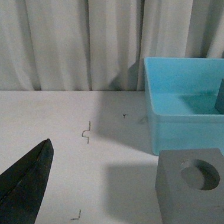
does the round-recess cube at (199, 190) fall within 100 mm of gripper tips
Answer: no
